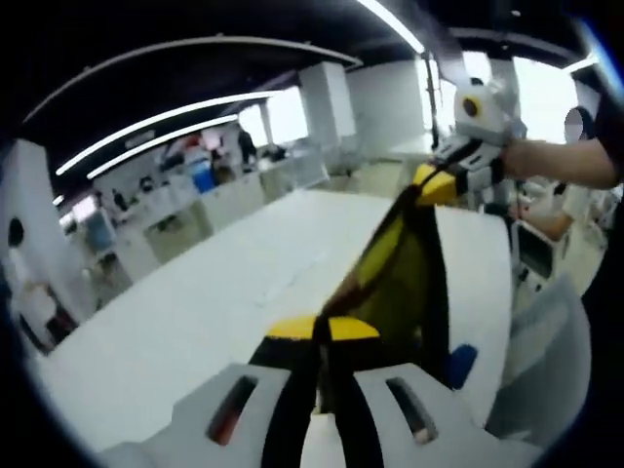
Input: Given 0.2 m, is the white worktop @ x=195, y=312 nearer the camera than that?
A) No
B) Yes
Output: A) No
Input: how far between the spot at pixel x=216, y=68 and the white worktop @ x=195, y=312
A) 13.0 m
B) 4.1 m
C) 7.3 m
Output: B) 4.1 m
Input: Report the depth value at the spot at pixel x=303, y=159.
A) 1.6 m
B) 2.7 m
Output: B) 2.7 m
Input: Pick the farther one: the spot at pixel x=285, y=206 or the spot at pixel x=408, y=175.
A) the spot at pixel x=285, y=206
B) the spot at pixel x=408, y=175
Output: B) the spot at pixel x=408, y=175
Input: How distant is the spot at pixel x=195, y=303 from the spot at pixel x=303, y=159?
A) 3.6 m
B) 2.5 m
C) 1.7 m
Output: B) 2.5 m
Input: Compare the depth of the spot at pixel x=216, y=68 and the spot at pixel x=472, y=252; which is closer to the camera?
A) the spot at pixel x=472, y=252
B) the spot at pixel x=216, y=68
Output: A) the spot at pixel x=472, y=252
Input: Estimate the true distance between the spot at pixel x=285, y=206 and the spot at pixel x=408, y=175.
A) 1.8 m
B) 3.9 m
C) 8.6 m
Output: A) 1.8 m
